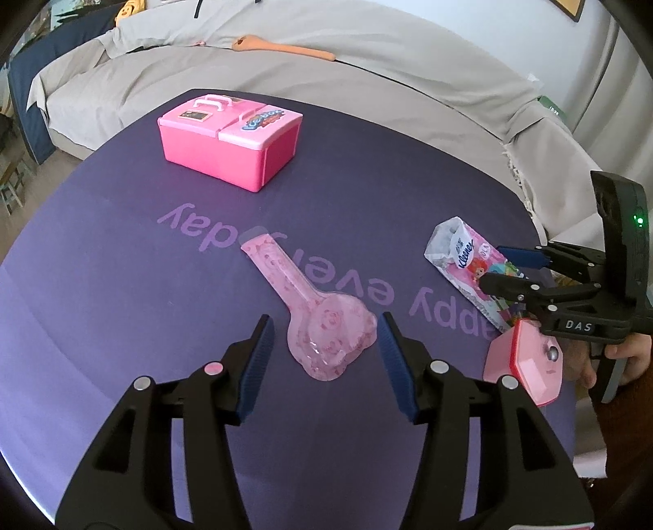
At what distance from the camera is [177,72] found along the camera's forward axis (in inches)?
19.23

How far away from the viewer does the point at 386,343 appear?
0.10 m

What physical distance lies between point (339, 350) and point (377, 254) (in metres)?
0.08

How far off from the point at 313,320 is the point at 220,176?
5.36 inches

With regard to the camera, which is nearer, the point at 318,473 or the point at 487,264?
the point at 318,473

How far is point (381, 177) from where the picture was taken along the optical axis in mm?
238

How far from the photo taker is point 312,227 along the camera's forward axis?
0.580ft

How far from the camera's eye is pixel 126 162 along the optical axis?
17.7 centimetres

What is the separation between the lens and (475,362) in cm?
14.1

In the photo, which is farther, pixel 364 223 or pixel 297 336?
pixel 364 223

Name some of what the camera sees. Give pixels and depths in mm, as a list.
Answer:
- pink toy box (231, 139): 152 mm
- pink hexagonal lidded pot (527, 361): 107 mm
- pink plastic blister shell (314, 314): 134 mm

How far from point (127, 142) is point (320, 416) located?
1.049 ft

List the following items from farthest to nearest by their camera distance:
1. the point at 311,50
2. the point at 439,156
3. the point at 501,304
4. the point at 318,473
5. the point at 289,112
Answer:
1. the point at 311,50
2. the point at 439,156
3. the point at 289,112
4. the point at 501,304
5. the point at 318,473

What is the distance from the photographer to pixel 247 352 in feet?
0.28

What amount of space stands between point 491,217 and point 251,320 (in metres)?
0.29

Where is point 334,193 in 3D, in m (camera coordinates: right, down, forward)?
(0.009, -0.056, 0.205)

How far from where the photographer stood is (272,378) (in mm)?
114

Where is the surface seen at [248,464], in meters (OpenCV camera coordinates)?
(-0.036, 0.096, 0.084)
